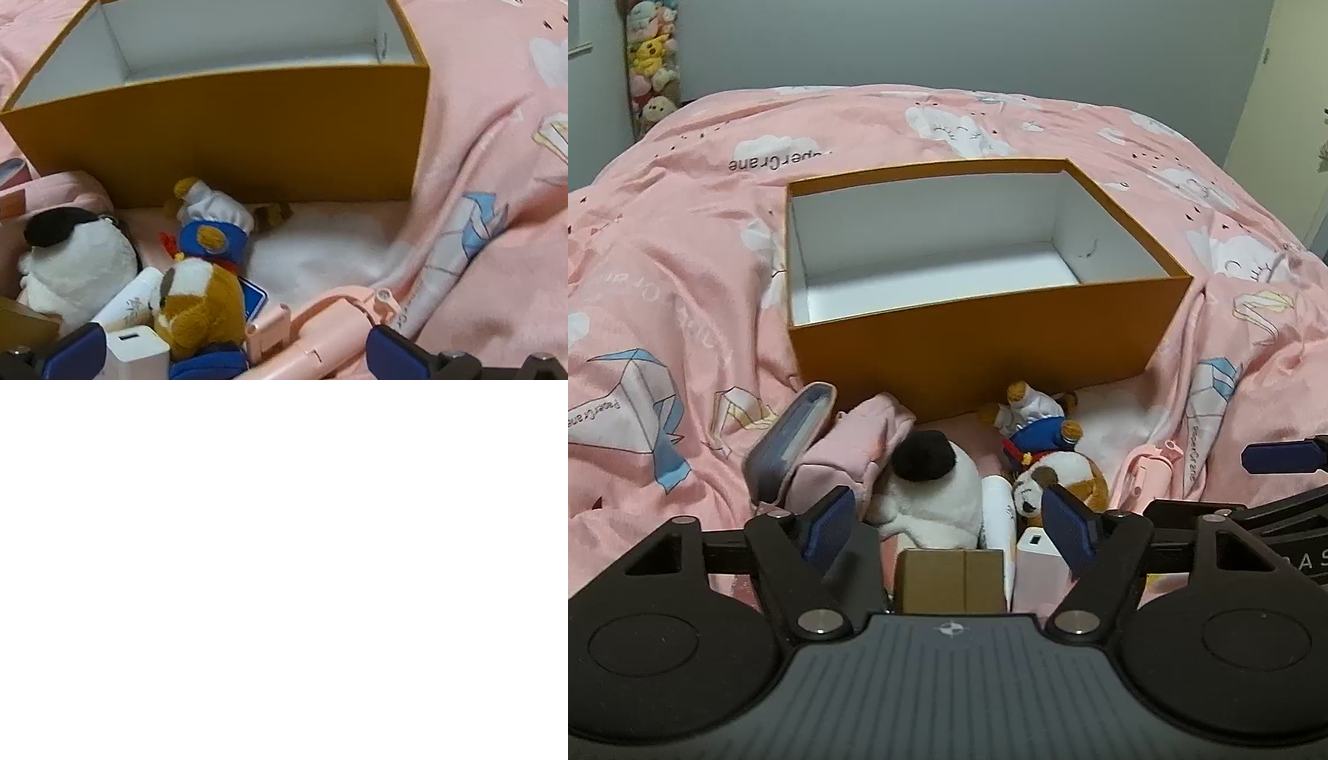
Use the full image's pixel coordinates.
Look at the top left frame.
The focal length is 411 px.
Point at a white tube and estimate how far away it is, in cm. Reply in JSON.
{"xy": [125, 300], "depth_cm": 26.0}
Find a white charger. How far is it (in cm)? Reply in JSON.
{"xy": [139, 368], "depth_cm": 22.0}
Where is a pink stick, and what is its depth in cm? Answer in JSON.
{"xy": [301, 355], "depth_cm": 23.2}
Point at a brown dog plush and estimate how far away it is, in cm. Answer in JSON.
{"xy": [202, 305], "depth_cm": 22.6}
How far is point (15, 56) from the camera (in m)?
0.417
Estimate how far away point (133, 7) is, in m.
0.388
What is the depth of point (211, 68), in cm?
42.6
